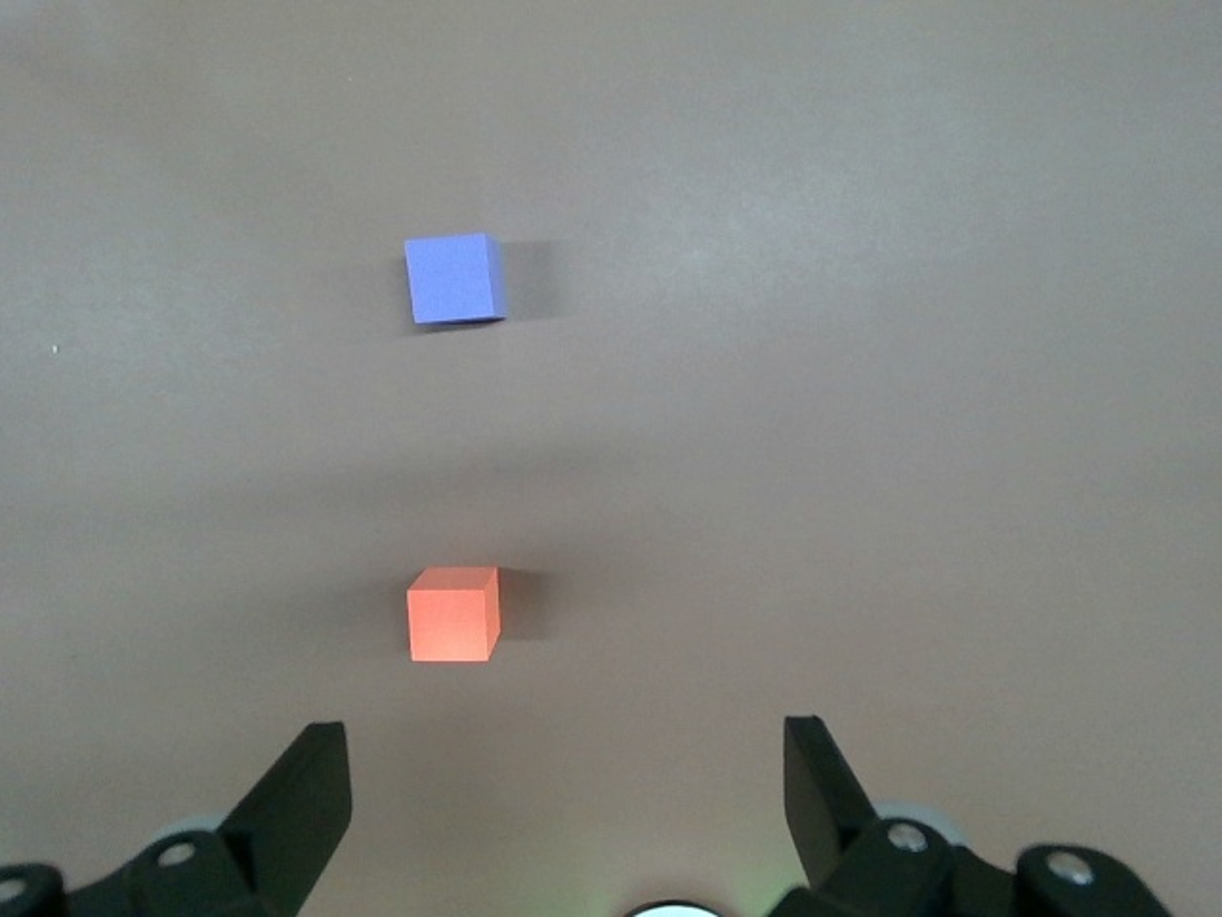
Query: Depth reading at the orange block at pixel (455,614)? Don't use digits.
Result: fifty-eight centimetres
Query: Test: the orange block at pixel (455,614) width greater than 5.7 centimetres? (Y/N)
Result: Y
